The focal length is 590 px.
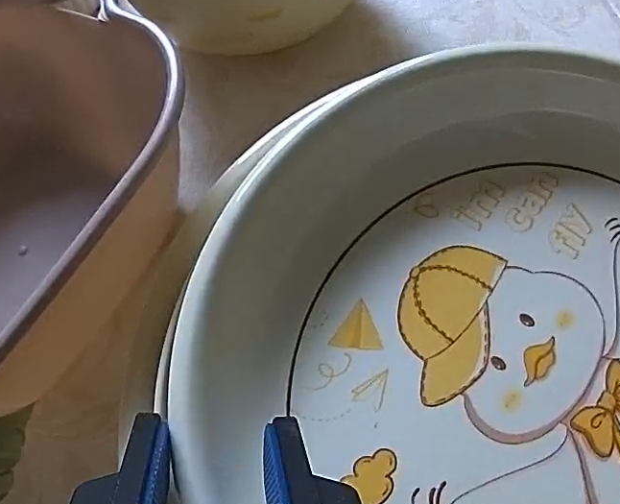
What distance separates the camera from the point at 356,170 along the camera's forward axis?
15.2 cm

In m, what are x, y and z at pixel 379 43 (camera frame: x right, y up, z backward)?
(0.028, 0.079, -0.216)

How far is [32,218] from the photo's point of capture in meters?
0.205

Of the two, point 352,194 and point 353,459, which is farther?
point 352,194

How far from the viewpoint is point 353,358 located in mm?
143

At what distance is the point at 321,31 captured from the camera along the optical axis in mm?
224

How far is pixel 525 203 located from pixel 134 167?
10.3 centimetres

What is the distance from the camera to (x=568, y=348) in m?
0.140

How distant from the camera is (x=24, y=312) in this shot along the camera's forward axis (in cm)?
11.6

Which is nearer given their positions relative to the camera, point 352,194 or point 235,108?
point 352,194

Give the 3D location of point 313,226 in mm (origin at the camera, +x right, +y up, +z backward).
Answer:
(1, 7, -148)

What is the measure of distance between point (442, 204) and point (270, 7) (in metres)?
0.090

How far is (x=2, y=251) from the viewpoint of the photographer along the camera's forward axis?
0.201 meters

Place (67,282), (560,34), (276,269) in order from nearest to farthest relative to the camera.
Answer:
(67,282) < (276,269) < (560,34)

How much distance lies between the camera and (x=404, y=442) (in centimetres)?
13.4

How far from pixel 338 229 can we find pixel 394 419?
50 mm

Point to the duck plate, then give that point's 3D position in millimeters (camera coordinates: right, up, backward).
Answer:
(526, 369), at (55, -28, -139)
